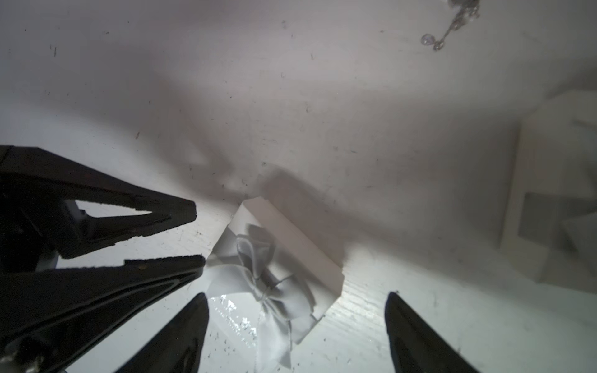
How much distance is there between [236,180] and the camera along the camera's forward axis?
16.7cm

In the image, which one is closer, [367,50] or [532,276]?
[532,276]

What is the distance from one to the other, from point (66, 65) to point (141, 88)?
118 millimetres

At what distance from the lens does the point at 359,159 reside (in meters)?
0.137

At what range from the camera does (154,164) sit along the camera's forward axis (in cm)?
19.4

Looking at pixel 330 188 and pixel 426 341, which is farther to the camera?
pixel 330 188

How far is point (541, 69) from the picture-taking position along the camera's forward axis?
0.109 m

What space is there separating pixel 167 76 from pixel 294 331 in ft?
0.693

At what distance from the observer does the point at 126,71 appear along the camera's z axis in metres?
0.201

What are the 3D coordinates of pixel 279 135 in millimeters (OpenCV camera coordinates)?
(-12, -33, 154)

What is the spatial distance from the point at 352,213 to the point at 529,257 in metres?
0.082

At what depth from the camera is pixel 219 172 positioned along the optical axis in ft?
0.563

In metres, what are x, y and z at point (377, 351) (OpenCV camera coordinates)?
(0.054, 0.104, 0.140)

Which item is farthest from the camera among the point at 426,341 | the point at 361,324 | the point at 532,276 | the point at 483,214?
the point at 361,324

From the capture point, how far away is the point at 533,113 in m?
0.111

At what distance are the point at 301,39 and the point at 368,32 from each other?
0.045 m

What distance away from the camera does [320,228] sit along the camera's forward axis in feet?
0.483

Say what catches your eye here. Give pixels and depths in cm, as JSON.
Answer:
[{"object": "box", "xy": [274, 258], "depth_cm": 11.9}]
